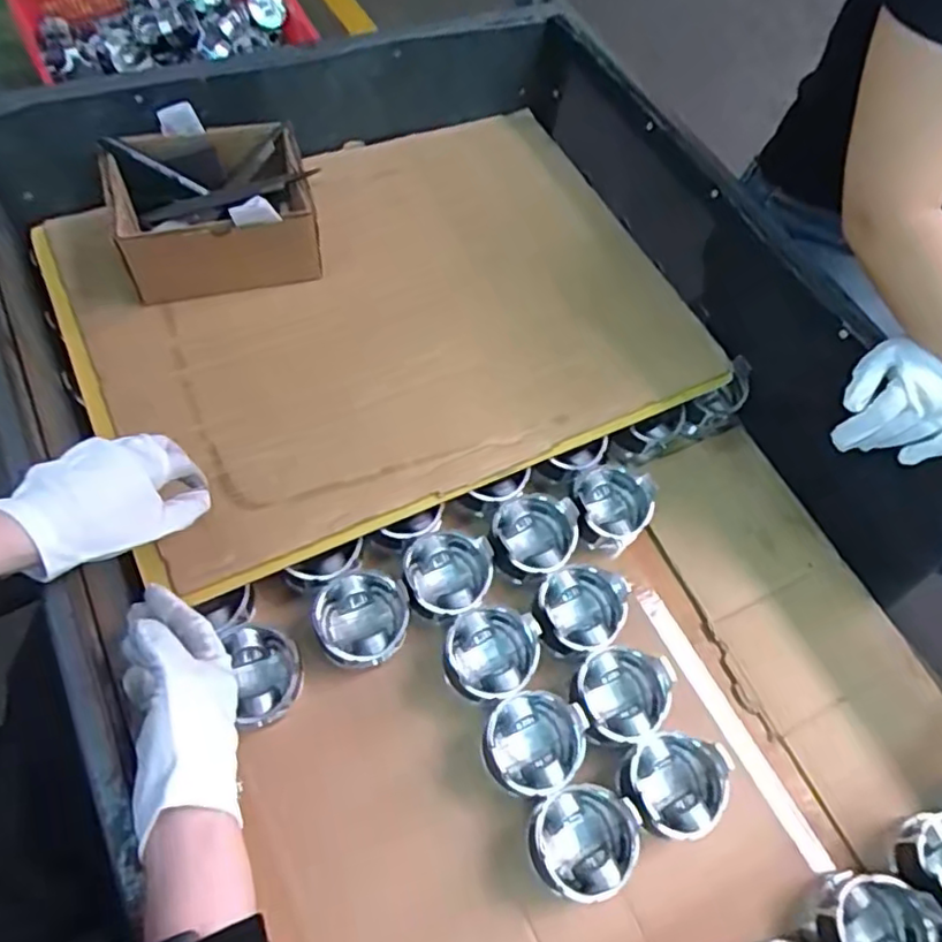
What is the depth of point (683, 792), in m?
0.587
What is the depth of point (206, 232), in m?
0.697
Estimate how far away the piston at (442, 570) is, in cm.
70.2
